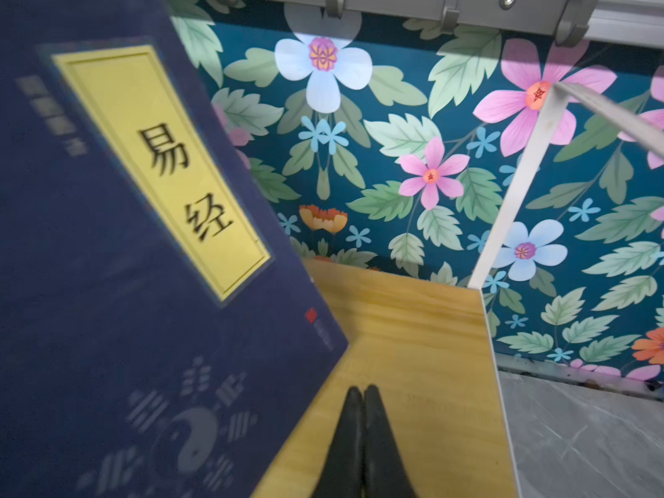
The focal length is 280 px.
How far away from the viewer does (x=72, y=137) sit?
0.095 m

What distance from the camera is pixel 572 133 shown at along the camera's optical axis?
232mm

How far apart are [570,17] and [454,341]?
0.213 metres

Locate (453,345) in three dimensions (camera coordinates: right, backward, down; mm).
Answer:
(88, -194, 64)

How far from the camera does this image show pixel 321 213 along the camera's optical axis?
13.99 inches

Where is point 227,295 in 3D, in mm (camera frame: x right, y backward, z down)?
(-46, -132, 19)

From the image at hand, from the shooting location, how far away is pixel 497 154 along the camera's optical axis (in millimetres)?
260

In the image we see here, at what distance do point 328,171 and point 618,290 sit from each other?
1.250 ft

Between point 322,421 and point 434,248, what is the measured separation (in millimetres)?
244

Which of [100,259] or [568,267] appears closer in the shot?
[100,259]

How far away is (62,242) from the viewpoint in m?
0.095

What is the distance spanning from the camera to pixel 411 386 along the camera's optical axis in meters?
0.175

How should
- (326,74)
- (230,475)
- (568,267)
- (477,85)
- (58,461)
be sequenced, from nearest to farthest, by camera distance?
(58,461), (230,475), (477,85), (326,74), (568,267)

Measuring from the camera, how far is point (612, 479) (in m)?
0.301

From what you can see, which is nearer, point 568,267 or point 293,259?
point 293,259

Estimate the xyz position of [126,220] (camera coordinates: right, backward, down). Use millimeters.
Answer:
(-71, -106, -10)

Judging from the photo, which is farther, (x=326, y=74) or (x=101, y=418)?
(x=326, y=74)

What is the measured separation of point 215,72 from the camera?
282 millimetres

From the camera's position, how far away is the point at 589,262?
0.302 meters

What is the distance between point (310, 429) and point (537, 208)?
297 mm

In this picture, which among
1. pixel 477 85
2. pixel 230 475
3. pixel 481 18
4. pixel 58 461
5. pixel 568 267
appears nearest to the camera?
pixel 58 461

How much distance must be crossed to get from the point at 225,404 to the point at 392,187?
0.249 meters

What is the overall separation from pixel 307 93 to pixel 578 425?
50.2cm
